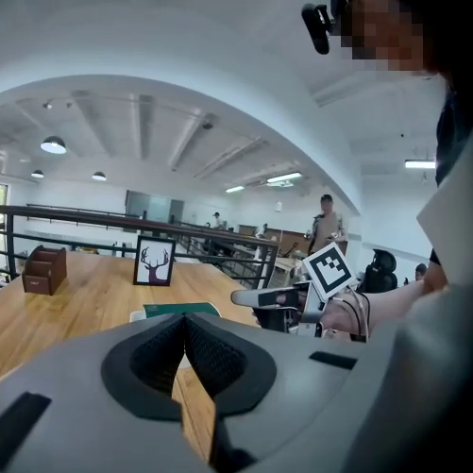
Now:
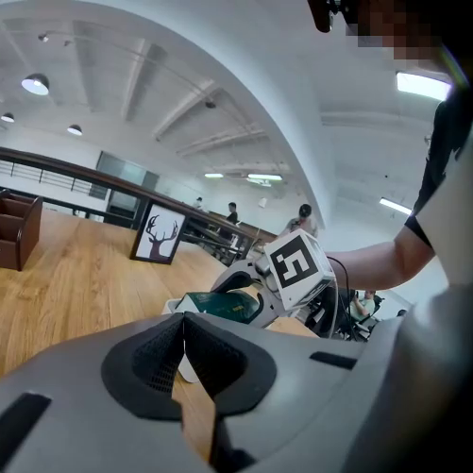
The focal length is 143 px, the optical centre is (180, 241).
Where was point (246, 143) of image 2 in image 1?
[256, 149]
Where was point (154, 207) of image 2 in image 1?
[143, 241]
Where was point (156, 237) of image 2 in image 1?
[150, 264]
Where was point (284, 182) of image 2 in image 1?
[305, 177]
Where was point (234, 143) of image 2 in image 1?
[244, 153]
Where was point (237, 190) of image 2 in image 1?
[261, 197]
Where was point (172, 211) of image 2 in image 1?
[159, 242]
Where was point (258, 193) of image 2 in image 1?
[283, 195]
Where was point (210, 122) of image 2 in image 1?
[215, 140]
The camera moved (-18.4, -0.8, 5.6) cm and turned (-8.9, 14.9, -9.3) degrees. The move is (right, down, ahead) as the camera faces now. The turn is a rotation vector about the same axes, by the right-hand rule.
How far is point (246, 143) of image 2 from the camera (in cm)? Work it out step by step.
Same point in image 1: (256, 149)
Lens distortion: too large to triangulate
Depth ≈ 321.2 cm
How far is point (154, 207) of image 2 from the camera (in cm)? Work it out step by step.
Same point in image 1: (143, 241)
Lens distortion: small
With the camera's turn undone = (143, 241) rotated by (8.9, -14.9, 9.3) degrees = (101, 207)
Shift in x = 101 − 154 = -53 px
Pixels from centre = 101 − 180 = -79 px
Depth = (focal length × move right − pixels from centre × move ahead) / shift = (143 × (-18.4) − (-79) × 5.6) / (-53) = (-2631.2 − (-442.4)) / (-53) = -2188.8 / (-53) = 41.3 cm
